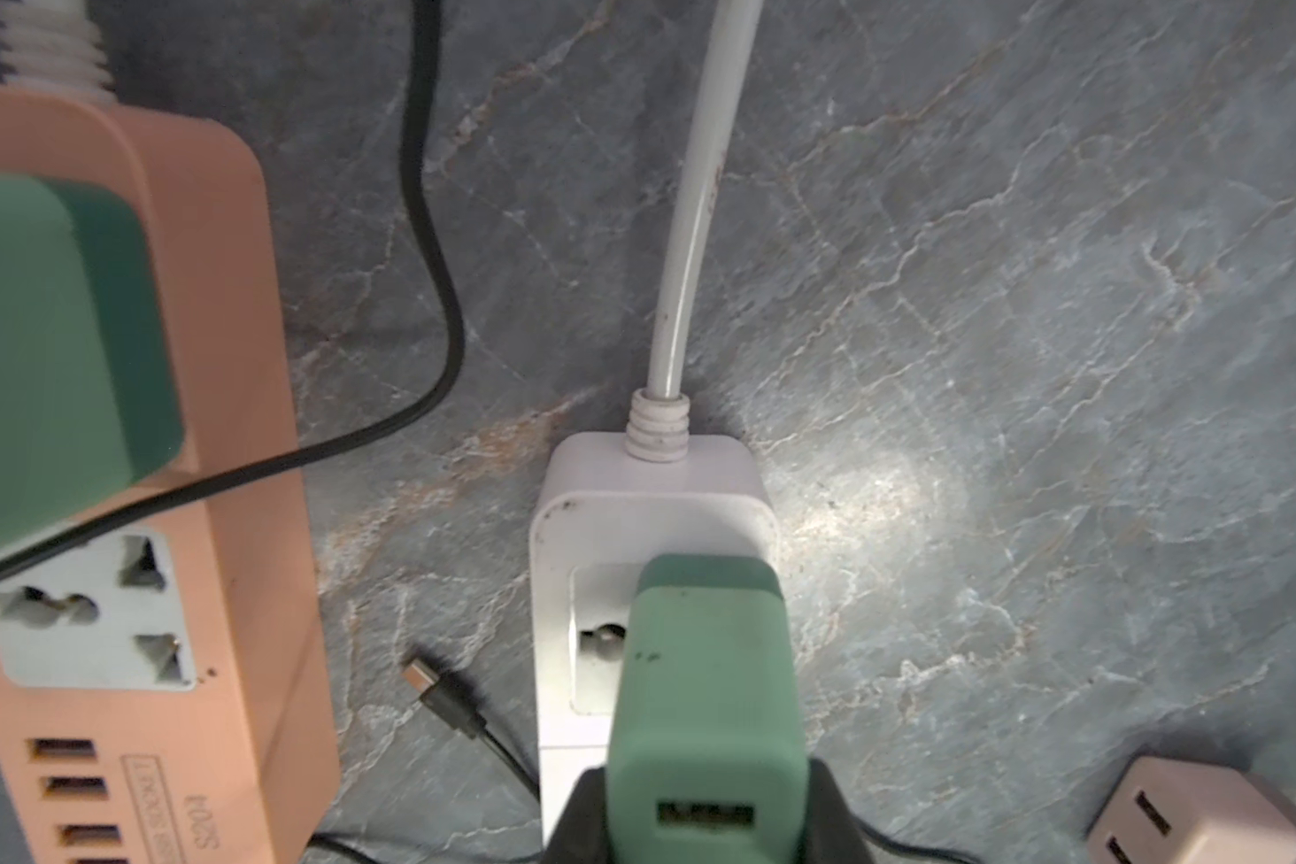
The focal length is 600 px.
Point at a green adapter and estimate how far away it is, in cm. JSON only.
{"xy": [705, 746], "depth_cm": 6.9}
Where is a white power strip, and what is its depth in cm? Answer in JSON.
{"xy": [621, 510], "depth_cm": 11.0}
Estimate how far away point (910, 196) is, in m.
0.125
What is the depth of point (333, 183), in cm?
11.6
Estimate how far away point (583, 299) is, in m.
0.127
